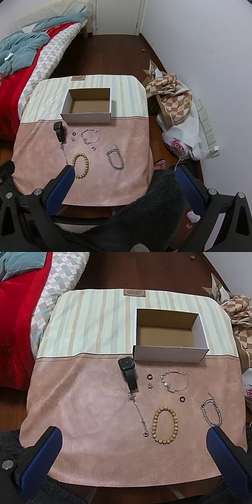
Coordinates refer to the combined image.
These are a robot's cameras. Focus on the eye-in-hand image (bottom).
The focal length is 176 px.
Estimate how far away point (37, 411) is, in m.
0.379
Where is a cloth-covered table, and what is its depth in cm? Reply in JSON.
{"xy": [89, 411], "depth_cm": 39.6}
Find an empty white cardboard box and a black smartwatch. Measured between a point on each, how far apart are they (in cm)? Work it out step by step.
Empty white cardboard box: pixel (170, 351), depth ≈ 40.8 cm
Black smartwatch: pixel (128, 372), depth ≈ 39.1 cm
Offset in the image plane ≈ 11.2 cm
Depth offset = 40.8 - 39.1 = 1.7 cm
Straight-line distance = √(offset in the image plane² + depth offset²) = √(11.2² + 1.7²) = 11.3 cm
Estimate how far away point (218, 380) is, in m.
0.440
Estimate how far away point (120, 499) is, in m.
0.685
